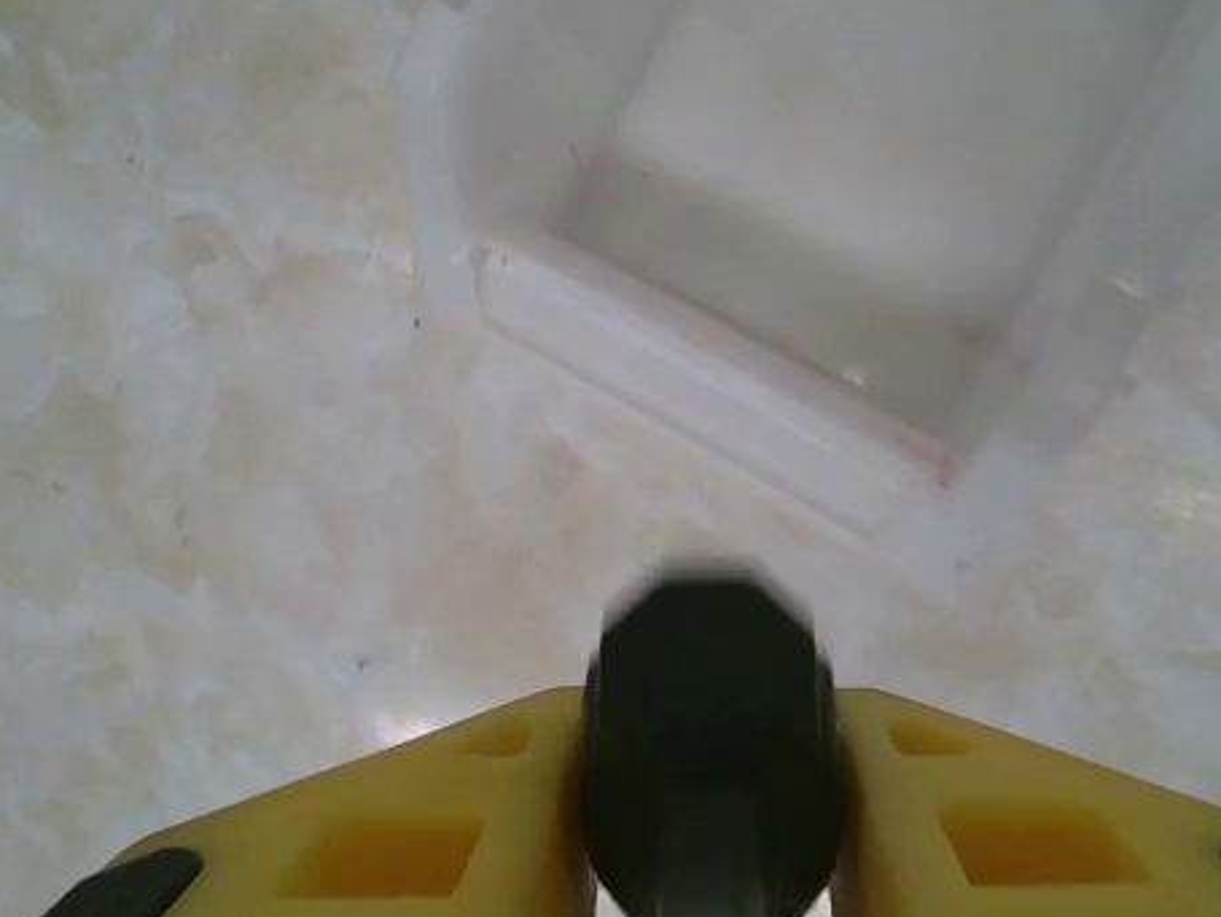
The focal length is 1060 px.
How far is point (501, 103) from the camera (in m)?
0.188
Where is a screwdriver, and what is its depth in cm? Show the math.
Position in the image: (703, 722)
Edge pixels: (579, 773), (843, 773)
Apparent size = 843 - 579 = 264 px
Real size ~ 2.0 cm
Depth = focal length * real size / apparent size = 1060 * 2.0 / 264 = 8.0 cm
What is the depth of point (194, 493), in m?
0.263
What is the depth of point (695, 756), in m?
0.075
